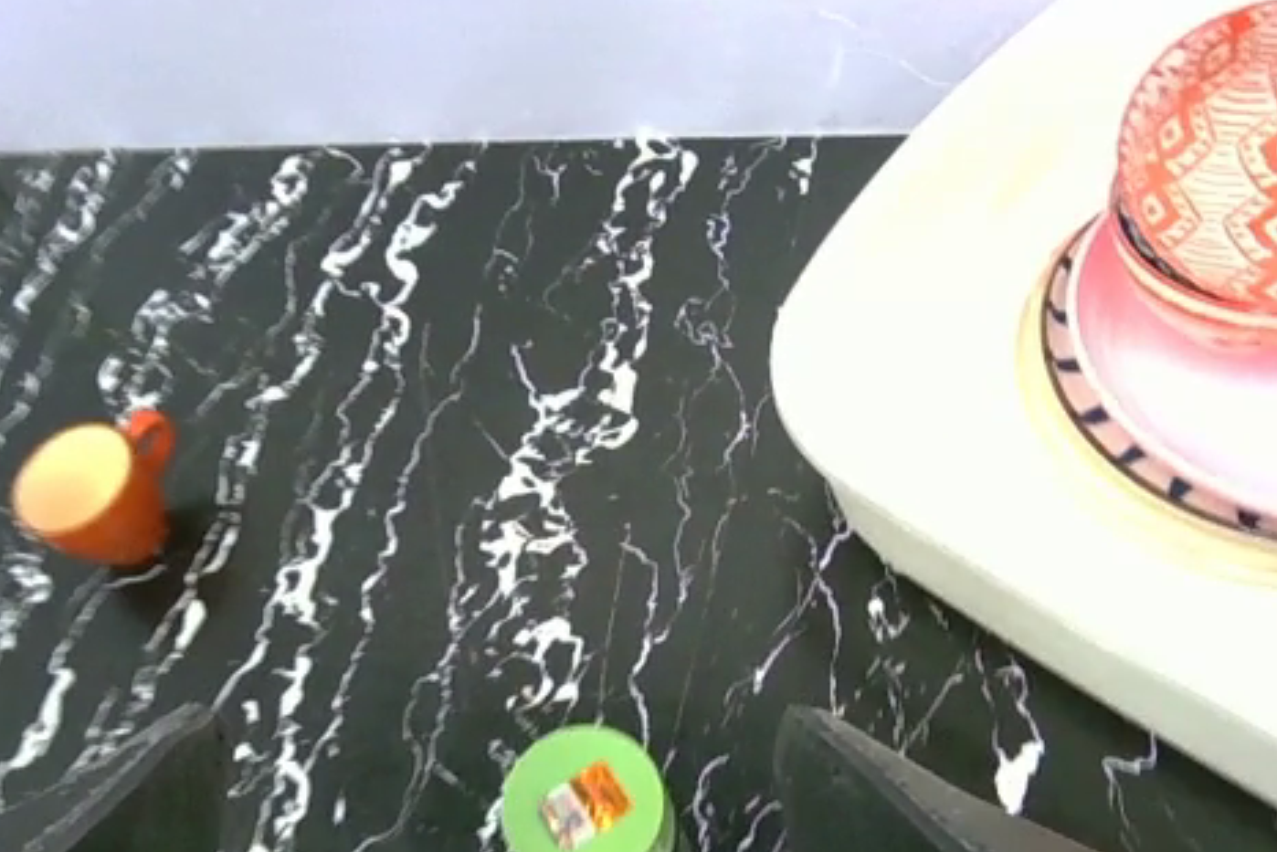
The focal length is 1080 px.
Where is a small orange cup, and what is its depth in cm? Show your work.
Location: (97, 489)
Edges: (16, 479), (163, 492)
Size in pixels = sqrt((163 - 16)**2 + (492 - 479)**2) = 148 px
Physical size ~ 7.0 cm
Depth = focal length * physical size / size in pixels = 1080 * 7.0 / 148 = 51.1 cm
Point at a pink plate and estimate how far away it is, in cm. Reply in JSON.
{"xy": [1190, 401], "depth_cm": 40.6}
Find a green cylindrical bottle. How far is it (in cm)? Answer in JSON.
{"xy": [593, 825], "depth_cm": 31.0}
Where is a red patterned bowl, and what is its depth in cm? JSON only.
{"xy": [1250, 154], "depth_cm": 40.0}
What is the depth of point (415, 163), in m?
0.655
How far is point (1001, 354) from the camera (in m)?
0.459
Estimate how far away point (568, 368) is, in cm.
54.1
